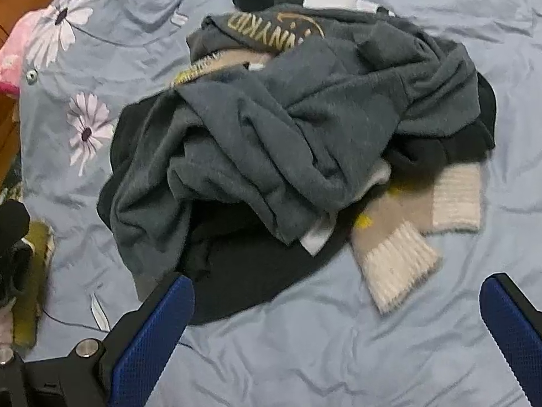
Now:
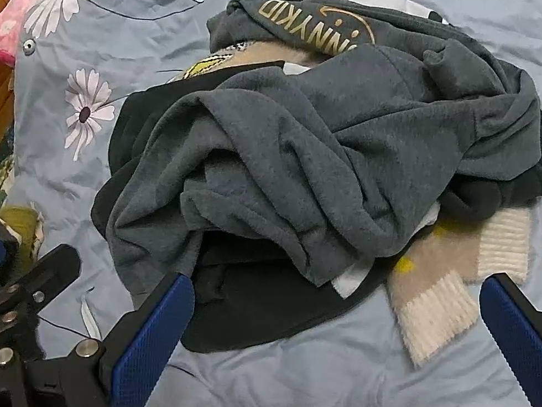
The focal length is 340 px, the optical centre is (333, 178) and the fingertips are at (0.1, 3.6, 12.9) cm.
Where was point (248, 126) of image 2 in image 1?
[212, 105]
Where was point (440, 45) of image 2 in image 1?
[371, 28]
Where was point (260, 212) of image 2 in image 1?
[228, 175]
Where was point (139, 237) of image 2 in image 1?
[136, 218]
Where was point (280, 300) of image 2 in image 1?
[260, 266]
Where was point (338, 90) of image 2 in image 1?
[286, 74]
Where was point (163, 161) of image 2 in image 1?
[153, 149]
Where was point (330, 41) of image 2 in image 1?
[287, 42]
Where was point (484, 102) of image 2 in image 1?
[410, 68]
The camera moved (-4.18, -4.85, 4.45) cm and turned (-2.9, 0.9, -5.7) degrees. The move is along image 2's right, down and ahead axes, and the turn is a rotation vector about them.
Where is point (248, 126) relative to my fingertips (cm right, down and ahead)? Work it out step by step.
Match in image 1: (212, 105)
Lens distortion: small
With the camera's turn undone = (212, 105) rotated by (2.9, -0.9, 5.7) degrees = (213, 74)
Disparity in y = 74 − 126 = -52 px
Pixels from centre = 74 − 178 = -104 px
Depth = (focal length × move down − pixels from centre × move ahead) ÷ disparity = (340 × (-4.85) − (-104) × 4.45) ÷ (-52) = (-1649 − (-462.8)) ÷ (-52) = -1186.2 ÷ (-52) = 22.8 cm
Right of the camera ≈ -5.9 cm
Down from the camera ≈ -3.6 cm
Offset = (right, down, depth) − fingertips = (-5.9, -3.6, 22.8) − (0.1, 3.6, 12.9) = (-6.0, -7.2, 9.9) cm
Would the fingertips close on that exact spot? no
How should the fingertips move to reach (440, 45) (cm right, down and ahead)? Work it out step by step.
Match in image 1: (371, 28)
Lens distortion: too large to triangulate
Depth by eye ≈ 28.9 cm
Right of the camera ≈ 10.0 cm
Down from the camera ≈ -12.4 cm
Offset = (right, down, depth) − fingertips = (10.0, -12.4, 28.9) − (0.1, 3.6, 12.9) = (9.9, -16.0, 16.0) cm
Would the fingertips close on that exact spot? no
